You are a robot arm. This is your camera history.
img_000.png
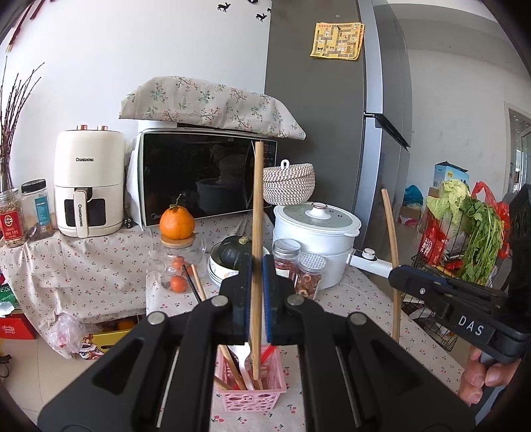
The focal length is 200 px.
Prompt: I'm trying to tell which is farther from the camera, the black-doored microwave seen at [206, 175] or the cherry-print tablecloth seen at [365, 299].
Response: the black-doored microwave

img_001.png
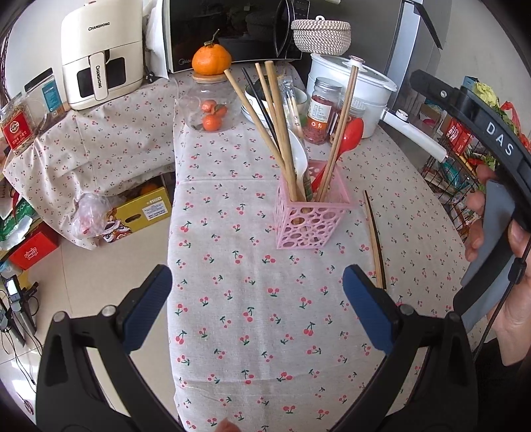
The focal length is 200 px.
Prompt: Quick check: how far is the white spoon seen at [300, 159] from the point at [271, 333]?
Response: 20.2 cm

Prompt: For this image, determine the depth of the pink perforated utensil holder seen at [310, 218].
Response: 21.9 cm

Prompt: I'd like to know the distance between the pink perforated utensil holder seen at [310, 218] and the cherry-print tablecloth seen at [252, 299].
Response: 11.6 cm

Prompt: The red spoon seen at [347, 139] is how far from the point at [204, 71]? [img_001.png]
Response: 30.4 cm

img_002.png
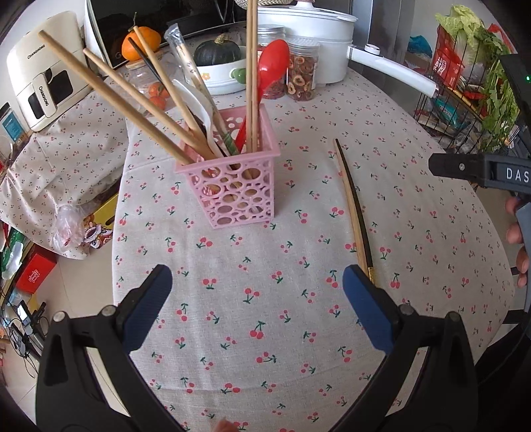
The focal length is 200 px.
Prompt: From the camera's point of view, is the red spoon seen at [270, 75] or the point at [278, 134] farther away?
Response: the point at [278, 134]

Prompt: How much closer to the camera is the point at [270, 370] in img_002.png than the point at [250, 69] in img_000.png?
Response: 71.6 cm

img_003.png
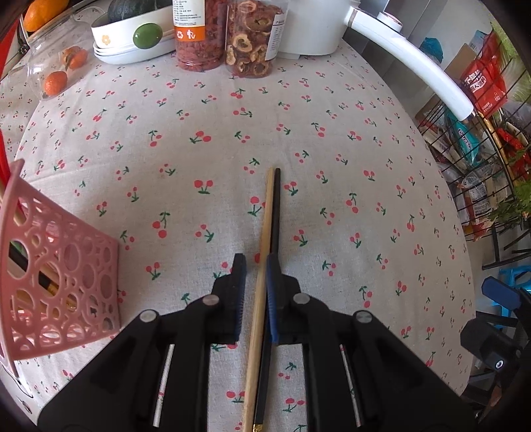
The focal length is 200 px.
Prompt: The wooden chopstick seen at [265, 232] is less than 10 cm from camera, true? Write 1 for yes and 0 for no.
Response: 0

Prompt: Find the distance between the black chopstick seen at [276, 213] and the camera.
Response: 14.2 cm

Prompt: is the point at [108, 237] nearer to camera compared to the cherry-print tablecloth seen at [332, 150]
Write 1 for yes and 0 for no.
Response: 1

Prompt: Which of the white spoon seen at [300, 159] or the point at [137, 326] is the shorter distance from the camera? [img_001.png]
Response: the point at [137, 326]

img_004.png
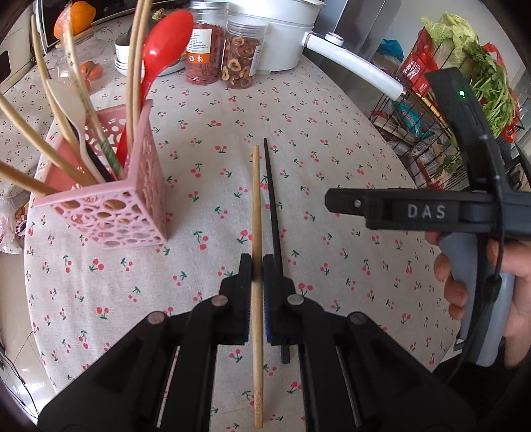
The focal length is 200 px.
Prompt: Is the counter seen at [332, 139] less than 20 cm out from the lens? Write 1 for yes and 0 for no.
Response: 0

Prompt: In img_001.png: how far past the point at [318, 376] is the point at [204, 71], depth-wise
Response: 16.1 cm

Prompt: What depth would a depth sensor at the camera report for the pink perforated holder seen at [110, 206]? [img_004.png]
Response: 9.8 cm

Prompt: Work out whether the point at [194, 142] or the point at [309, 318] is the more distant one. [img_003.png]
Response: the point at [194, 142]

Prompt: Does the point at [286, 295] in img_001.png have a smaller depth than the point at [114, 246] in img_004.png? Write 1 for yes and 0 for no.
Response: 0

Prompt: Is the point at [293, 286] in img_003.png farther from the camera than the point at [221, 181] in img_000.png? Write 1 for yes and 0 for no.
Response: 0

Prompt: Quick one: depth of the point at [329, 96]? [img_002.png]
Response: 35.2 cm

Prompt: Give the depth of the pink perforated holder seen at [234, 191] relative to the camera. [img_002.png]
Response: 17.0 cm

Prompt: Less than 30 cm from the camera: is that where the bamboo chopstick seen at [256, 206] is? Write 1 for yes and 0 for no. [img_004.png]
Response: 1

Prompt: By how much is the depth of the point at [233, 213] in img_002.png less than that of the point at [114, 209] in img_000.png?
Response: 26.8 cm

